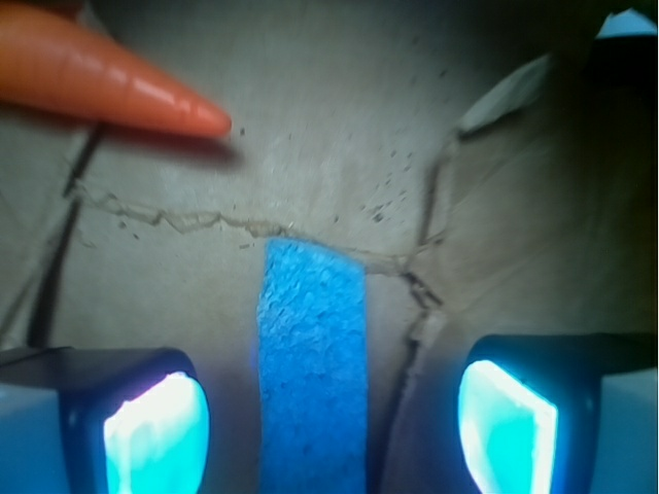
How far away does the blue sponge at x=312, y=361 sit from the point where this was shot?
Answer: 9.3 cm
Estimate the distance from the camera to the surface at x=571, y=75.
Answer: 9.6 cm
please estimate depth for the surface at x=551, y=320
Answer: 9.8 cm
